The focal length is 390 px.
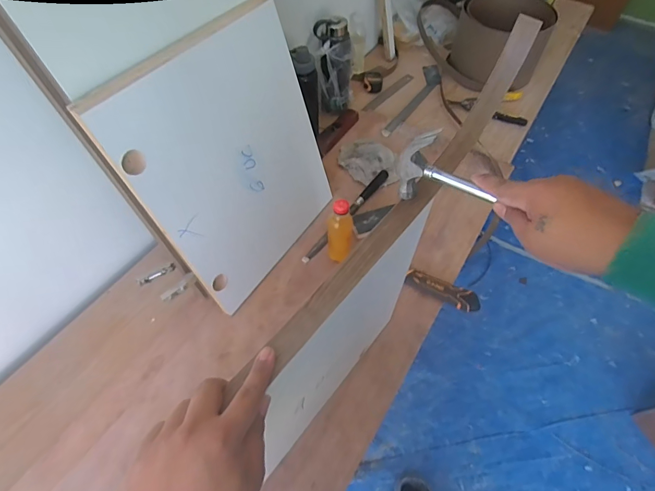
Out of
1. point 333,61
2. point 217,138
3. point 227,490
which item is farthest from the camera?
point 333,61

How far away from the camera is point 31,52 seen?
1.510 ft

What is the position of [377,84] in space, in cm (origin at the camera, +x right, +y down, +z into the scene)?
(15.8, -51.3, 123.2)

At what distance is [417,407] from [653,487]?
0.706 m

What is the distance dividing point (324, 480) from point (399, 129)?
91.0 cm

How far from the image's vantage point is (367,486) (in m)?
1.158

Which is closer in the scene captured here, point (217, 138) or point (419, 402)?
point (217, 138)

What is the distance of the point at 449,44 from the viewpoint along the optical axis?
1369 millimetres

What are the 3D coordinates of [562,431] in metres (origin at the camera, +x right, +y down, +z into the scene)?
(0.748, 0.593, 1.244)

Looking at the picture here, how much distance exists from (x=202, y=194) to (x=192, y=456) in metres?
0.467

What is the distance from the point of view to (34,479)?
65.6 centimetres

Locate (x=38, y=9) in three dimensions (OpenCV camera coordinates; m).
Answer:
(-0.332, -0.273, 0.454)

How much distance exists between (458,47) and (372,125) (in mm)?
436

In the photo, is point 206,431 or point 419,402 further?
point 419,402

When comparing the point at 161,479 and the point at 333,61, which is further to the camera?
the point at 333,61

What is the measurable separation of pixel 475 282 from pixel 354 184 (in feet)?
2.675

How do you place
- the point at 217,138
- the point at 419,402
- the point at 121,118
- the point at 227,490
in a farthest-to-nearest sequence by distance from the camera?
the point at 419,402, the point at 217,138, the point at 121,118, the point at 227,490

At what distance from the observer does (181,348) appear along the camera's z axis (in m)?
0.782

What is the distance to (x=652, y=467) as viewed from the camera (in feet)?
3.865

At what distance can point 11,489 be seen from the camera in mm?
644

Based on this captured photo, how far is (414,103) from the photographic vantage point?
3.994ft

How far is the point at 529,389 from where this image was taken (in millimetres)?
1320

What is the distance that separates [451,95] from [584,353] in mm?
1009
